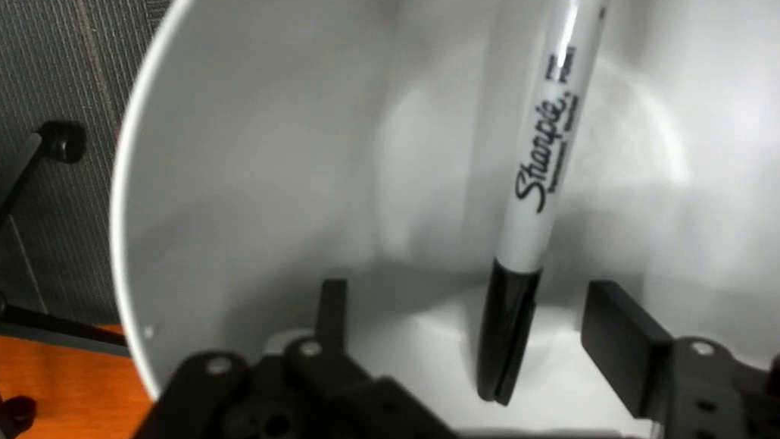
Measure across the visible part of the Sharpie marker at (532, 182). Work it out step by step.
Physical size ≈ 1.1 cm
Edges: (515, 178), (558, 188)
Size in pixels = sqrt((558 - 515)^2 + (188 - 178)^2) = 44 px
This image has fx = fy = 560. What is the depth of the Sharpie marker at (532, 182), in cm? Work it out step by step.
Depth = focal length * physical size / size in pixels = 560 * 1.1 / 44 = 14.0 cm
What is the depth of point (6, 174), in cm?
82.3
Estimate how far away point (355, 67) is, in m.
0.14
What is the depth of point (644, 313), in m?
0.14
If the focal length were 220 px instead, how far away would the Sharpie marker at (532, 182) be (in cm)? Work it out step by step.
Depth = focal length * physical size / size in pixels = 220 * 1.1 / 44 = 5.5 cm
